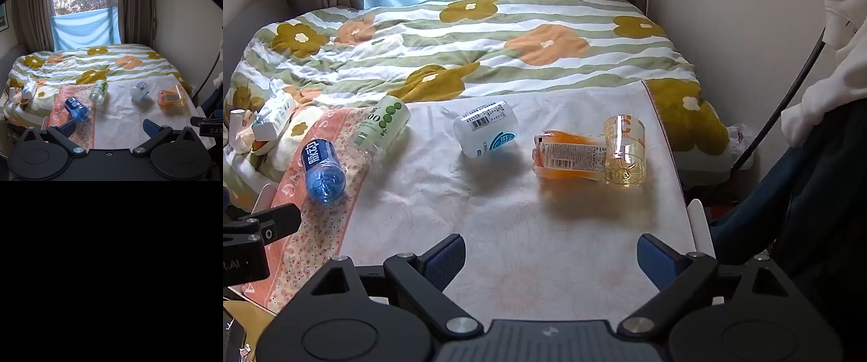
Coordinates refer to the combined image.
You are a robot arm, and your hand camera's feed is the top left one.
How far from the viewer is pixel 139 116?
14.08 inches

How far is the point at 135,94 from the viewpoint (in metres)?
0.385

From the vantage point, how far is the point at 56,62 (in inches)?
44.65

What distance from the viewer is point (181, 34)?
0.727 metres

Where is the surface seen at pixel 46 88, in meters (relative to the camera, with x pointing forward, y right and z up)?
(0.775, -0.544, 0.068)

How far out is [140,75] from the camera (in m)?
0.761

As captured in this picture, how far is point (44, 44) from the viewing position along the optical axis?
130.1 cm

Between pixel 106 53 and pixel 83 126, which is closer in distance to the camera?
pixel 83 126

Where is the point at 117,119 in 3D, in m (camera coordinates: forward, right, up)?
(0.356, 0.030, -0.078)

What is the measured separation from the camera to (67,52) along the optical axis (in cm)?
121.6

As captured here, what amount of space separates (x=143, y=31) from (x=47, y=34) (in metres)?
1.495

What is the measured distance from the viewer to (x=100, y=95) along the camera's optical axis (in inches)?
14.66

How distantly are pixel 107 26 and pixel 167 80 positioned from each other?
54.01 inches

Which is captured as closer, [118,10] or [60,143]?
[60,143]

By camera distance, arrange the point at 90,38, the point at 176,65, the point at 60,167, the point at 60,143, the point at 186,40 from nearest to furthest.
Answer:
the point at 60,167 < the point at 60,143 < the point at 186,40 < the point at 176,65 < the point at 90,38

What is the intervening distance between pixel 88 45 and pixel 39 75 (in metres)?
0.955

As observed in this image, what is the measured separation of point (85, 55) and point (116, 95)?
3.043 ft
